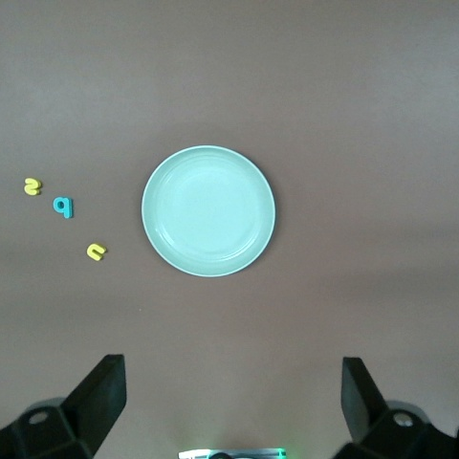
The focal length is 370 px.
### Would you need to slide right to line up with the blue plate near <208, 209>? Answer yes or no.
No.

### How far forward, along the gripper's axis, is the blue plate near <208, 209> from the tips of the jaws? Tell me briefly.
Estimated 0.415 m.

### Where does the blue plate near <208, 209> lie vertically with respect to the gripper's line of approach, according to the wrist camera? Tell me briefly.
Looks like 0.045 m up.

